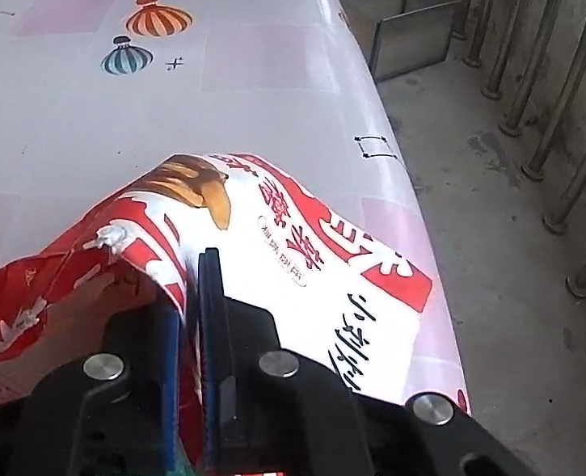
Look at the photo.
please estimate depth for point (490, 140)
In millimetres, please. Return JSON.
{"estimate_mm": 1089}
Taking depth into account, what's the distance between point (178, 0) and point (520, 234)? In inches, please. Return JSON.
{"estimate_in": 30.8}
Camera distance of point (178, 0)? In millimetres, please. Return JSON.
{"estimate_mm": 437}
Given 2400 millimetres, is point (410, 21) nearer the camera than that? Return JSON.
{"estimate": true}
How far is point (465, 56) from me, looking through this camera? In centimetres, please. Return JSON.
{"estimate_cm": 130.9}
